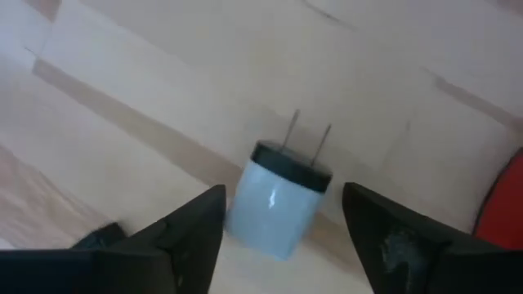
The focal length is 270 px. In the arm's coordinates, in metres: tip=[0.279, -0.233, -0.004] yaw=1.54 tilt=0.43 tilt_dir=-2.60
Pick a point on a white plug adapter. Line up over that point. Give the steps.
White plug adapter: at (279, 207)
Going straight down, the gripper lands at: (287, 195)
Offset right in the picture ≈ 0.000 m
Offset up in the picture ≈ -0.001 m
Picture right, in the arm's axes = (cos(yaw), sin(yaw)) = (cos(1.54), sin(1.54)) = (0.031, 1.000)
Picture up, in the arm's axes = (-sin(yaw), cos(yaw)) = (-1.000, 0.031)
Move = offset right × picture right + offset up × picture up = 0.000 × (0.031, 1.000) + (-0.001) × (-1.000, 0.031) = (0.001, 0.000) m
New position = tip + move = (0.279, -0.233) + (0.001, 0.000) = (0.280, -0.233) m
Length of the move = √(0.001² + 0.000²) = 0.001 m
Lined up before moving (within 0.02 m)? 0.001 < 0.02, so yes
